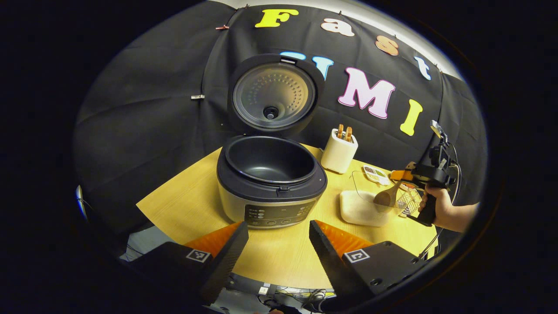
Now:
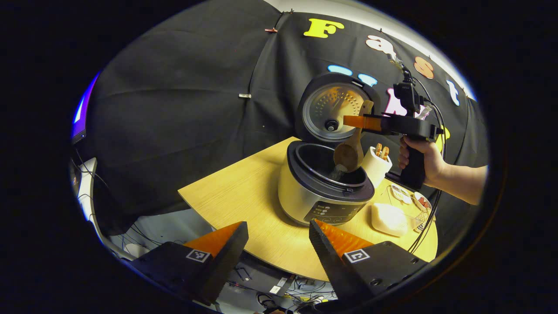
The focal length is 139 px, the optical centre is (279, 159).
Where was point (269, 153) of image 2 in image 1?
hidden
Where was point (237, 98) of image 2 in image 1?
[190, 100]
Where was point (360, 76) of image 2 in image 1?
[314, 58]
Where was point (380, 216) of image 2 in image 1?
[349, 207]
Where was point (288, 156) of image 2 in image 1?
[219, 158]
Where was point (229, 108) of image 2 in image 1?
[182, 113]
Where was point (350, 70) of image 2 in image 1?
[303, 54]
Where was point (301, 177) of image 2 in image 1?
[227, 181]
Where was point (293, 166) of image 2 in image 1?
[219, 170]
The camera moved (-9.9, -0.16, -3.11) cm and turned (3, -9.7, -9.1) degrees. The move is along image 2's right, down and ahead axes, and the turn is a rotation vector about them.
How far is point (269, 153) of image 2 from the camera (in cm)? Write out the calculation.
Match in image 1: hidden, so can't triangulate
Depth by eye ≈ 62.9 cm
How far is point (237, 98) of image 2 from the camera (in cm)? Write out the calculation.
Match in image 1: (190, 100)
Lens distortion: too large to triangulate
Depth by eye ≈ 82.6 cm
